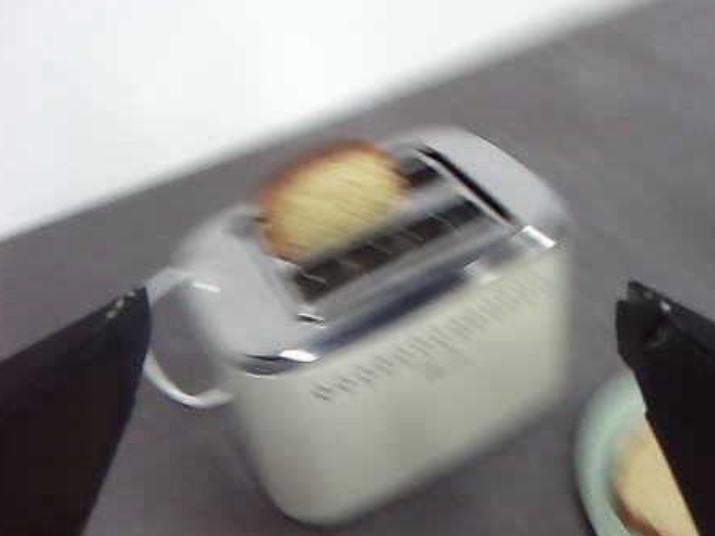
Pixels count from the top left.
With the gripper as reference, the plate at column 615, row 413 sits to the right.
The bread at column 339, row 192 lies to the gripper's left.
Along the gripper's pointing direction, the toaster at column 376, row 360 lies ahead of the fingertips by 0.267 meters.
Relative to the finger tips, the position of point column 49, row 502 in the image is lower.
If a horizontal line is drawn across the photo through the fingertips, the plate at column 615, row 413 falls below it.
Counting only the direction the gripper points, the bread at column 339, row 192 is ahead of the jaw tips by 0.360 meters.
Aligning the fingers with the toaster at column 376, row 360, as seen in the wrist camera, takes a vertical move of 0.197 meters down.
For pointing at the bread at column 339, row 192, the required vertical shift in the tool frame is down.
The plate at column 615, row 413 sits 0.086 meters from the camera.
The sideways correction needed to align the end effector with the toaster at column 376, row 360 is 0.007 meters left.
